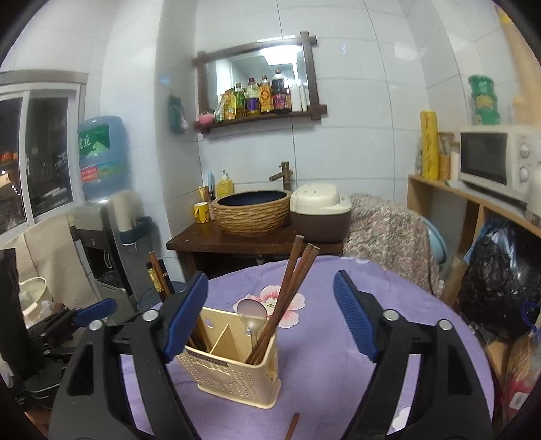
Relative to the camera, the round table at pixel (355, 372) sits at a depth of 25.3 cm.
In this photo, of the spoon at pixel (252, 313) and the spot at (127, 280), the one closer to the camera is the spoon at pixel (252, 313).
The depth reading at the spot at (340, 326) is 36.1 cm.
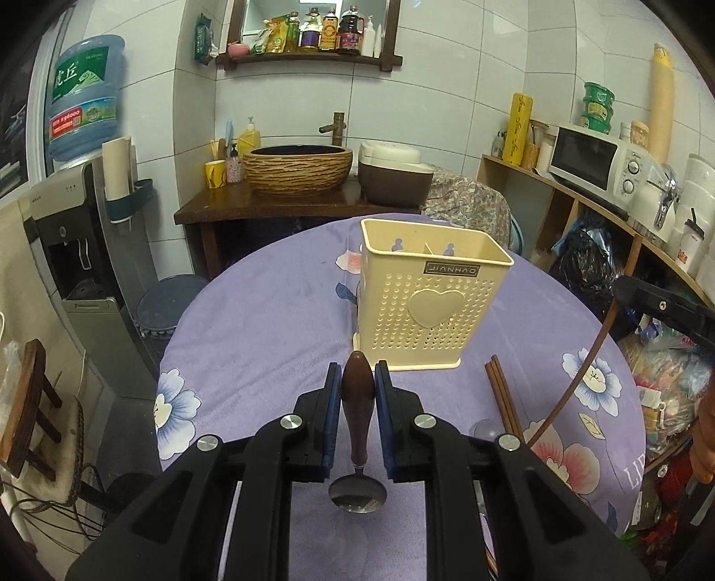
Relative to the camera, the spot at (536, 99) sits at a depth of 84.4 cm.
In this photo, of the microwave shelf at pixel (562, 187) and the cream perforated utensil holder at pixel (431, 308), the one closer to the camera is the cream perforated utensil holder.
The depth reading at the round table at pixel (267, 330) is 33.6 cm.
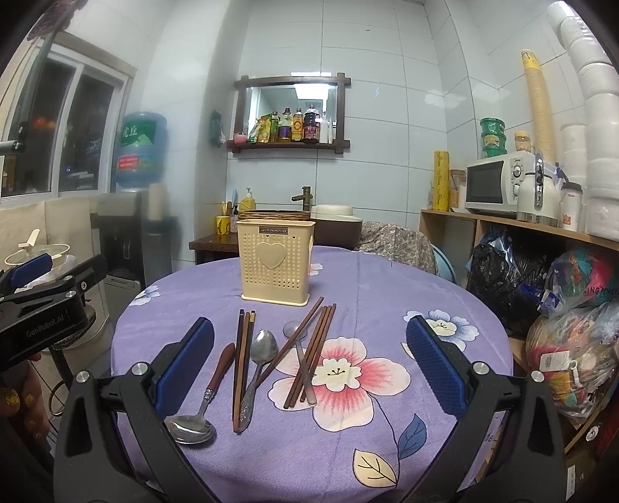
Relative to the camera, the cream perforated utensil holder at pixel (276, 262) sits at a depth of 42.7 cm.
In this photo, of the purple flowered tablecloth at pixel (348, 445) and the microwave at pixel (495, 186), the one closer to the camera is the purple flowered tablecloth.
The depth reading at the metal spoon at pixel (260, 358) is 26.8 cm.
